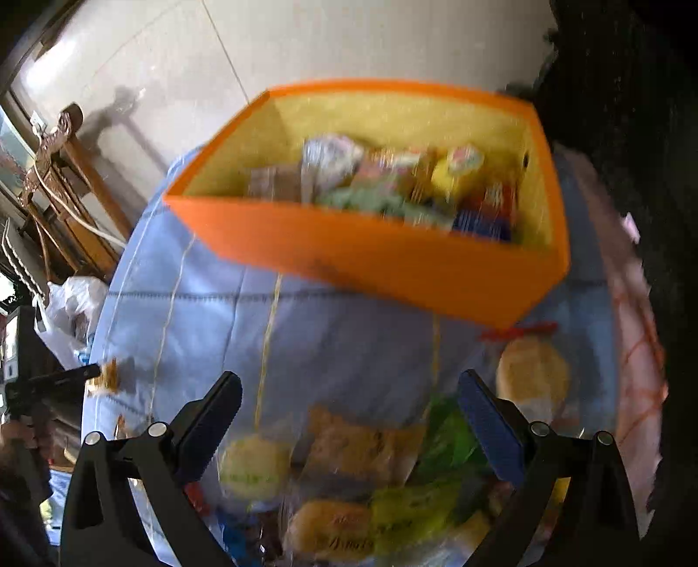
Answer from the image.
(1) I need to know which of the point at (189, 284) and the point at (537, 317) is farther from the camera.
Solution: the point at (189, 284)
(2) Compare the point at (151, 462) with the point at (292, 298): which one is closer to the camera?
Solution: the point at (151, 462)
(3) Estimate how far from the lens the point at (346, 367) is. (in m)
Solution: roughly 0.230 m
(4) Compute the depth of the point at (273, 263) in camera coordinates. (in m)
Solution: roughly 0.262 m
(5) The point at (477, 179) is how far from the camera (m)?
Solution: roughly 0.236 m
(6) How much distance lies between the point at (537, 317) and the point at (189, 284), point to point (m)?
Solution: roughly 0.401 m
(7) If you measured straight from the point at (346, 367) to the point at (292, 298) with a ruler, what would you get (m)?
Solution: roughly 0.089 m
